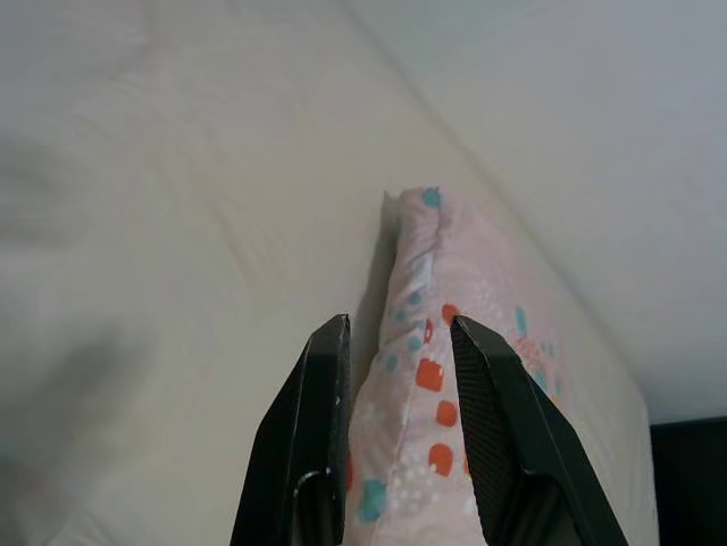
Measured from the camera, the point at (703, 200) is 83.4 centimetres away.
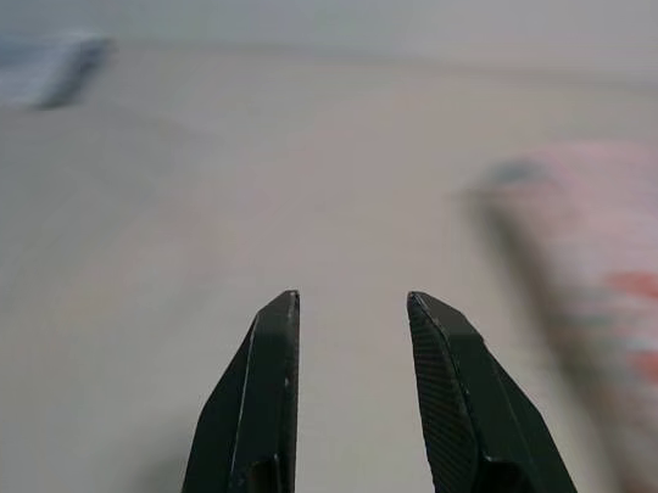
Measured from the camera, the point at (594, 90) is 85.4 centimetres away.
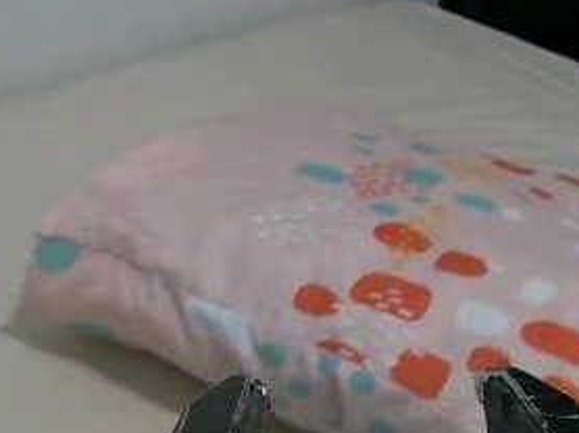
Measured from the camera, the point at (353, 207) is 54.9 centimetres away.
